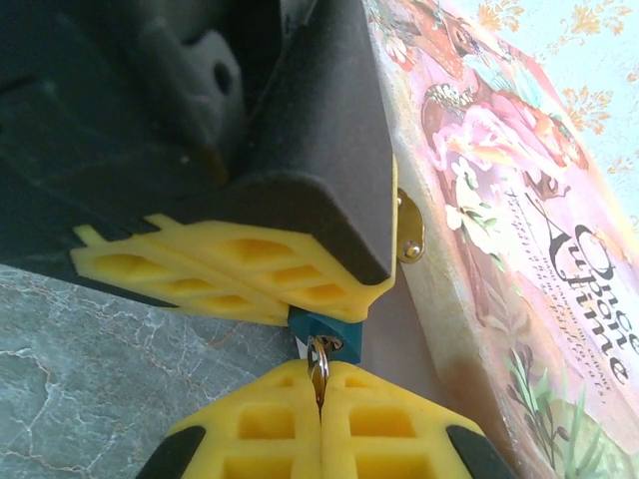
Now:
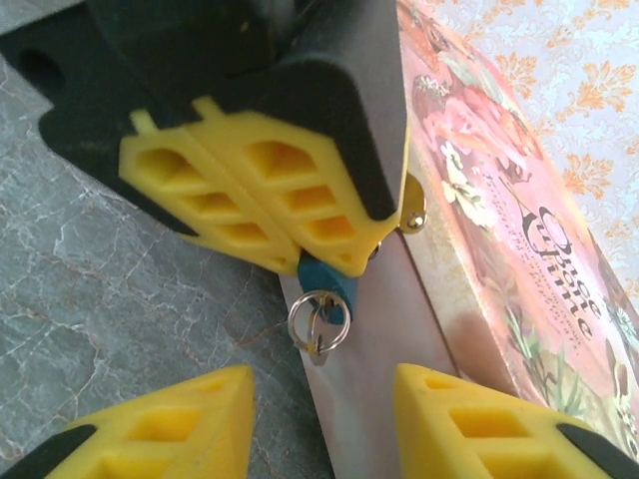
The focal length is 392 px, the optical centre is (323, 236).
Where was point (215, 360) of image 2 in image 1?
[185, 365]
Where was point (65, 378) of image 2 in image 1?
[14, 410]
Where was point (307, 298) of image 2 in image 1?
moved
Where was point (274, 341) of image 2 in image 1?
[249, 335]
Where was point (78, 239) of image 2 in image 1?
hidden
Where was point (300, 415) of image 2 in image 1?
hidden
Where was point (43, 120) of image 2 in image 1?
moved
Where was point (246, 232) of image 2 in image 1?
moved
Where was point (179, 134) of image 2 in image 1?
moved
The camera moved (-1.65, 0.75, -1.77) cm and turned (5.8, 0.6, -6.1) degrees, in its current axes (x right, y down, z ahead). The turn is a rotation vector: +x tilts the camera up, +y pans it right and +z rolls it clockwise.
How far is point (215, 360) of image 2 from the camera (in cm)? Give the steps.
In image 1: (185, 365)
Lens distortion: small
Without the rotation = (185, 365) rotated by (-5.8, -0.6, 6.1) degrees = (159, 395)
Disparity in x = 159 - 215 = -56 px
Pixels from centre = 159 - 323 = -164 px
Depth = (focal length × move right - pixels from centre × move ahead) / disparity = (392 × (-1.65) - (-164) × (-1.77)) / (-56) = (-646.8 - 290.28) / (-56) = -937.08 / (-56) = 16.7 cm
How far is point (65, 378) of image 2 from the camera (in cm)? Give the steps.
In image 1: (14, 410)
Lens distortion: small
Without the rotation = (14, 410) rotated by (-5.8, -0.6, 6.1) degrees = (-28, 425)
Disparity in x = -28 - 65 = -93 px
Pixels from centre = -28 - 323 = -351 px
Depth = (focal length × move right - pixels from centre × move ahead) / disparity = (392 × (-1.65) - (-351) × (-1.77)) / (-93) = (-646.8 - 621.27) / (-93) = -1268.07 / (-93) = 13.6 cm
